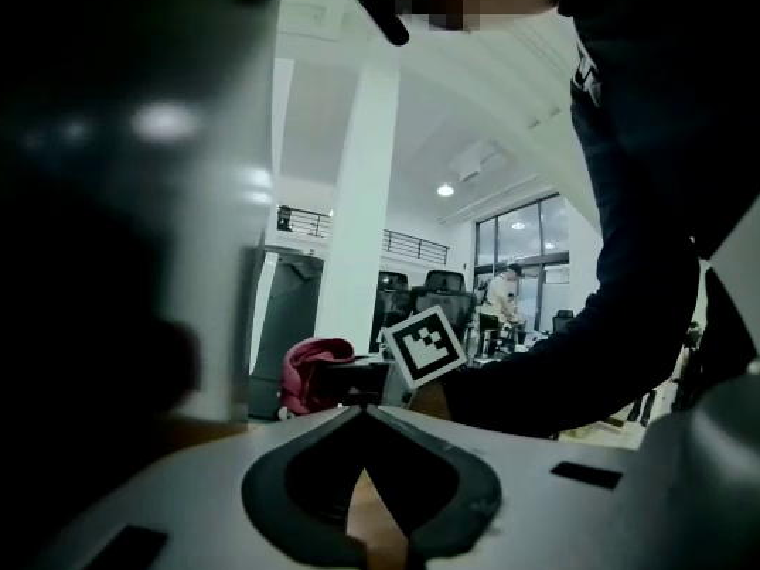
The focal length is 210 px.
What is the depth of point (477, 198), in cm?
564.5
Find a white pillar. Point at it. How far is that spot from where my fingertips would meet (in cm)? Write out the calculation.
Where the fingertips would meet: at (374, 396), depth: about 11.0 cm
White pillar: at (363, 184), depth: about 85.7 cm
Ahead = object depth - fingertip depth = 85.7 - 11.0 = 74.7 cm
Right of the fingertips: about 0.5 cm
Down from the fingertips: about -54.8 cm
Straight-line distance = sqrt(ahead^2 + right^2 + down^2) = sqrt(74.7^2 + 0.5^2 + (-54.8)^2) = 92.6 cm
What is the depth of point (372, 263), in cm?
87.0
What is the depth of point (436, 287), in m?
1.595
